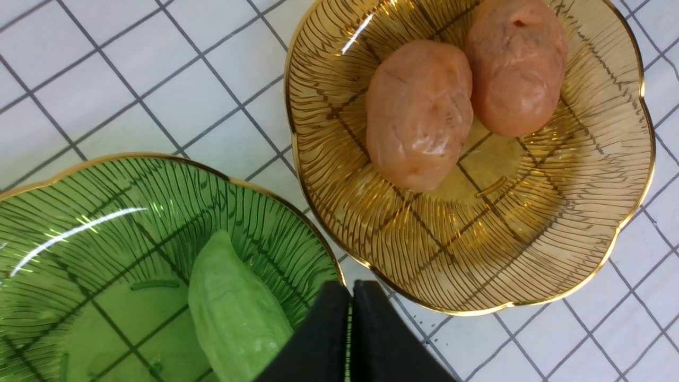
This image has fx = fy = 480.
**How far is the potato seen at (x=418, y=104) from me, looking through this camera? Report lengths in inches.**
The estimated depth of the potato seen at (x=418, y=104) from the camera is 10.7 in.

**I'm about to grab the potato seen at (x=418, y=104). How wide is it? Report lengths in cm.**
Width-wise, the potato seen at (x=418, y=104) comes in at 6.3 cm.

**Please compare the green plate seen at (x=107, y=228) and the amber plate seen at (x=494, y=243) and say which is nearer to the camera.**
Comparing the green plate seen at (x=107, y=228) and the amber plate seen at (x=494, y=243), the smaller distance from the camera belongs to the green plate.

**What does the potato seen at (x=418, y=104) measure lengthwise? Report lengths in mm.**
The estimated length of the potato seen at (x=418, y=104) is 91 mm.

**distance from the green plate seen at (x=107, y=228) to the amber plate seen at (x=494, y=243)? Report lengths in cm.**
The distance separating the green plate seen at (x=107, y=228) and the amber plate seen at (x=494, y=243) is roughly 25.3 cm.

